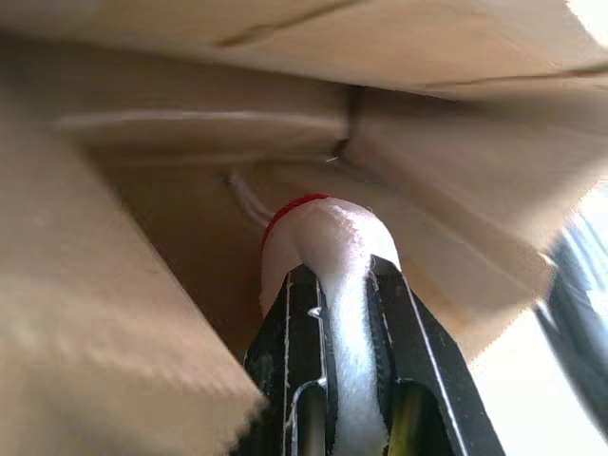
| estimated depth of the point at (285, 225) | 11 cm |
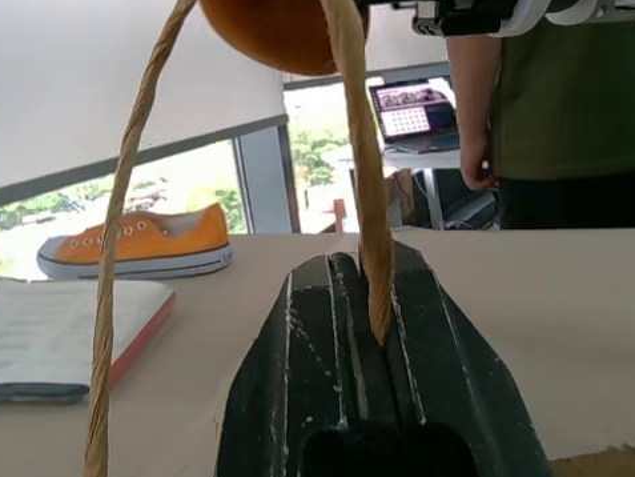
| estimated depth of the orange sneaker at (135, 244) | 63 cm |
